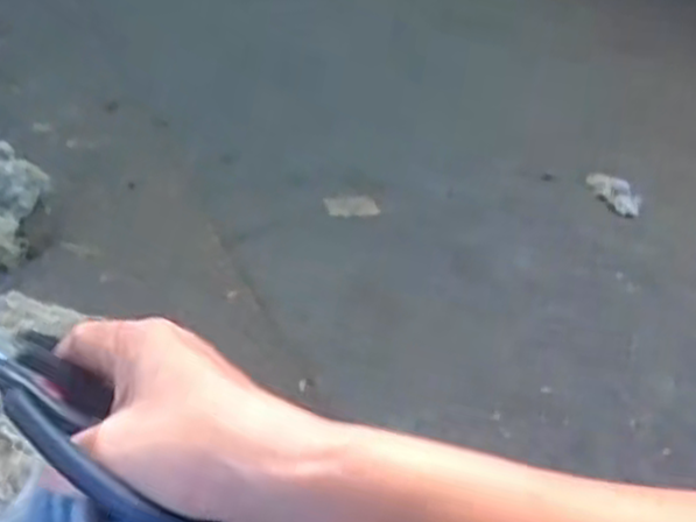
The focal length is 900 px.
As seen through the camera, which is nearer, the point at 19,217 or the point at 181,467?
the point at 181,467

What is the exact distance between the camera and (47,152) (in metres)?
1.470

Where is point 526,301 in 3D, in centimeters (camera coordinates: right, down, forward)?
(23.9, 5.4, 120.2)

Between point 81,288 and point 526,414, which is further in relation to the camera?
point 81,288

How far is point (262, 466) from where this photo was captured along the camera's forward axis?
31.3 cm

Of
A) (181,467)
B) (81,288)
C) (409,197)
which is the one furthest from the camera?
(409,197)

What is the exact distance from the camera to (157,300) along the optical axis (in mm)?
1187

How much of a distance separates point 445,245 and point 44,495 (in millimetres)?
999

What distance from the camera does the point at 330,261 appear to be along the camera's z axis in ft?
4.138

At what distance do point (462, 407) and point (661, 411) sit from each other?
23.8 centimetres

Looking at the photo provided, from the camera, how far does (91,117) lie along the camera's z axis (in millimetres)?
1583

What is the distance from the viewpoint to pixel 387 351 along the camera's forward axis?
1.118 meters

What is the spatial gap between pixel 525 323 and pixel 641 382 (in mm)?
164

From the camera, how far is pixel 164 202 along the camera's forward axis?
1.333 meters

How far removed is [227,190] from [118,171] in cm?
17.0

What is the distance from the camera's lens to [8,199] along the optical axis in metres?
1.276

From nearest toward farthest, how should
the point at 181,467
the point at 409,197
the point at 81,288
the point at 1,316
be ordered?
1. the point at 181,467
2. the point at 1,316
3. the point at 81,288
4. the point at 409,197

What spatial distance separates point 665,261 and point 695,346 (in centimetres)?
17.1

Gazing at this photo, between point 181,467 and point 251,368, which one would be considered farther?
point 251,368

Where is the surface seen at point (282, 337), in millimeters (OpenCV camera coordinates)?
(-82, 96, 1135)

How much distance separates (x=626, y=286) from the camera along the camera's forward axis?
48.47 inches

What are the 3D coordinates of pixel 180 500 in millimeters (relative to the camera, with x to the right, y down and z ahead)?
(-59, 84, 318)

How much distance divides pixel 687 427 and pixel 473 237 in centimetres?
41.5
